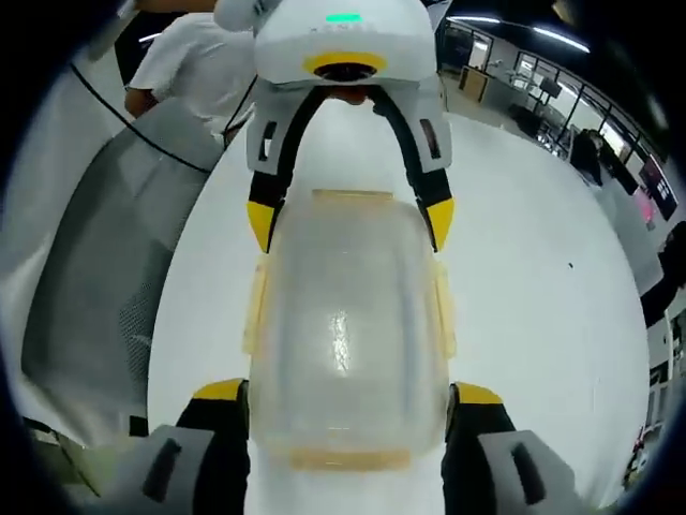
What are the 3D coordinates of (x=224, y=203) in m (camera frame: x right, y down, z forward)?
(-0.160, -0.093, 0.262)

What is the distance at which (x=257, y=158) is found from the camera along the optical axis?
127 mm

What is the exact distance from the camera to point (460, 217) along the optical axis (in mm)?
260

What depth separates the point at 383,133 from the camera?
14.15 inches

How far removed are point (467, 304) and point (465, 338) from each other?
36 millimetres

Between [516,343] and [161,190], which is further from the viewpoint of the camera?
[161,190]

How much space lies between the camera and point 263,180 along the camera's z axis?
137mm

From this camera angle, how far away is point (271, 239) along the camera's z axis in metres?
0.169

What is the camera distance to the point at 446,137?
0.110m

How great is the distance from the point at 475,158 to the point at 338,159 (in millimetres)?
274

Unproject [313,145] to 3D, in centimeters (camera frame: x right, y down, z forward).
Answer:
(-5.1, -21.1, 32.8)

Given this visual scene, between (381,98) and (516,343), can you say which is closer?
(381,98)

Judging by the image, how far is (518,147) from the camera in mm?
428

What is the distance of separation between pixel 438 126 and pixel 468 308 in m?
0.171

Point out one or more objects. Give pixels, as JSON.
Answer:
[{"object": "white shirt", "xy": [188, 59]}, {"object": "container", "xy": [347, 326]}, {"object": "grey mesh chair", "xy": [118, 258]}]

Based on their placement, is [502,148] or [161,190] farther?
[502,148]

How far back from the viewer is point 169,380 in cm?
15.4

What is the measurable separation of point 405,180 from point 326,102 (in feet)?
1.188
